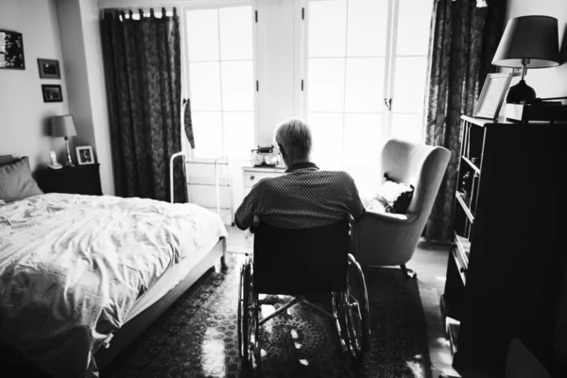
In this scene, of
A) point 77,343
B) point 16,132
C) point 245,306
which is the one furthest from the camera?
point 16,132

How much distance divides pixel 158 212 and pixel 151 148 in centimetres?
174

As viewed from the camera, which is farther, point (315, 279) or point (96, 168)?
point (96, 168)

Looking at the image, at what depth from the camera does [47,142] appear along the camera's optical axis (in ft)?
13.5

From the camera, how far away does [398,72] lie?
3.74m

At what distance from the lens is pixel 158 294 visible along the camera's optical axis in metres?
2.31

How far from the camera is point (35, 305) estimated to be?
173 cm

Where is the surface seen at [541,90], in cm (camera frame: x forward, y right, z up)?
(232, 158, 60)

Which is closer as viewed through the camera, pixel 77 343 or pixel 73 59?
pixel 77 343

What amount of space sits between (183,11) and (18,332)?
3.64 metres

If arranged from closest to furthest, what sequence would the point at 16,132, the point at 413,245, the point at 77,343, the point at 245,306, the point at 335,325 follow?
the point at 77,343
the point at 245,306
the point at 335,325
the point at 413,245
the point at 16,132

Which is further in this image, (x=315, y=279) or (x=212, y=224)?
(x=212, y=224)

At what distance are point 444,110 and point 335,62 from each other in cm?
119

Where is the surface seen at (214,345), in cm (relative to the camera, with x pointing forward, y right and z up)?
(224, -41, -92)

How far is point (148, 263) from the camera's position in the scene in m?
2.17

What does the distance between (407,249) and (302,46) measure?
7.67 ft

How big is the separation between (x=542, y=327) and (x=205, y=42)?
13.1ft

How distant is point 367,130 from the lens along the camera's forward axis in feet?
13.1

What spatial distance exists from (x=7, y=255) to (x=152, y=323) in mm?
901

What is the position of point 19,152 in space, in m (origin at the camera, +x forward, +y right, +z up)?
(3.80, -2.64, 0.36)

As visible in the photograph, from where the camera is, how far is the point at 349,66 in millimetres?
3906

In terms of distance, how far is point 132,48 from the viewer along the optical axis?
428 centimetres

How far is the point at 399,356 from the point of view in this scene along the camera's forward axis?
7.00 ft
